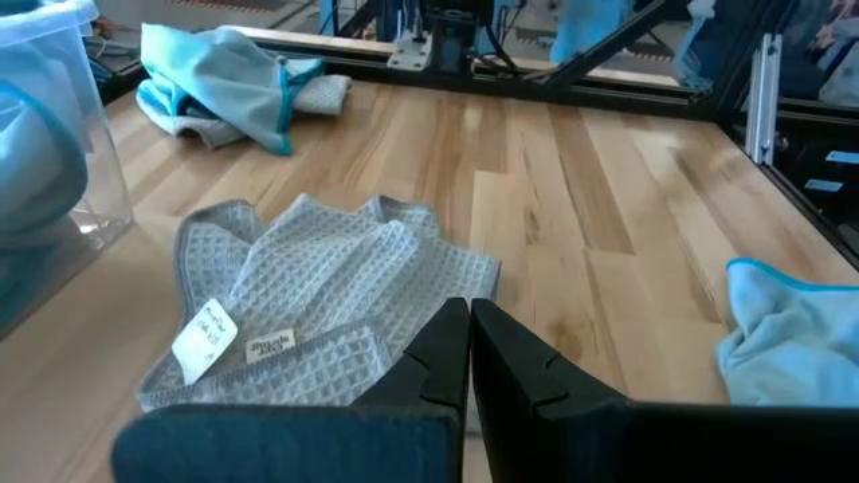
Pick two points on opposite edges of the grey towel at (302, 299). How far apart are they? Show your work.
Physical size ≈ 18.9 cm
Edges: (184, 303), (491, 295)
Size in pixels = √((491 − 184)² + (303 − 295)²) = 307 px
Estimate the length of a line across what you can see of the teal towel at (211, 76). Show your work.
Physical size ≈ 17.5 cm
Edges: (141, 52), (292, 105)
Size in pixels = √((292 − 141)² + (105 − 52)²) = 160 px
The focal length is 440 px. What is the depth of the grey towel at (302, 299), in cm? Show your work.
Distance = focal length × physical size / size in pixels = 440 × 18.9 / 307 = 27.1 cm
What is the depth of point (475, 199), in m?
0.387
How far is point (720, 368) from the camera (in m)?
0.256
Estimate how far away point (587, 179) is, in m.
0.432
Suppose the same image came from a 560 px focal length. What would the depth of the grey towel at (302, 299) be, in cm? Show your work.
Distance = focal length × physical size / size in pixels = 560 × 18.9 / 307 = 34.5 cm
